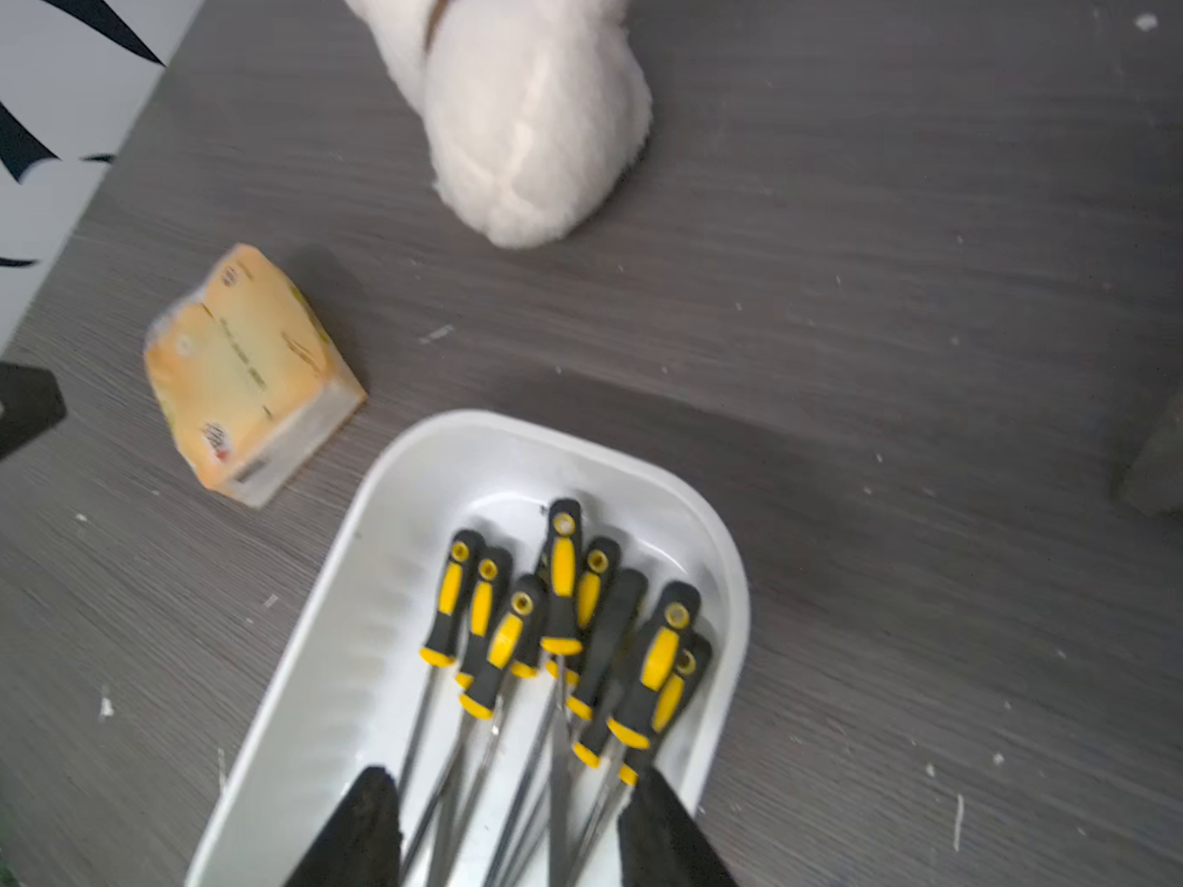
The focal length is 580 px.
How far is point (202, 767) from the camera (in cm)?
32.1
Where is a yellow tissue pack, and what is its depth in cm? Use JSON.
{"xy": [249, 376], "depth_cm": 33.2}
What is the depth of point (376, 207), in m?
0.397
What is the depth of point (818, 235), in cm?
27.9
